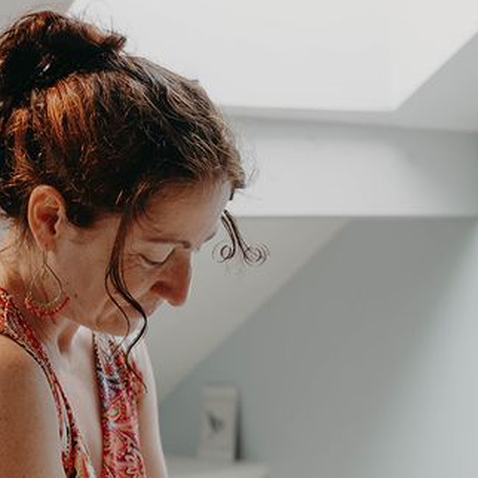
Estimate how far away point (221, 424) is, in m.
3.654
